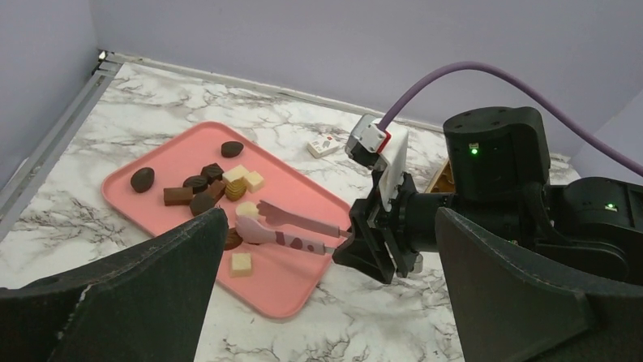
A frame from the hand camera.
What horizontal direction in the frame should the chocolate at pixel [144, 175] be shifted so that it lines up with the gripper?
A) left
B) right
B
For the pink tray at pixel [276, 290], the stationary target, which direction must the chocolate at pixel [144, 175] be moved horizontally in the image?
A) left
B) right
B
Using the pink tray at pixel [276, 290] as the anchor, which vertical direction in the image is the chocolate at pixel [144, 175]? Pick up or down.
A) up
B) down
A
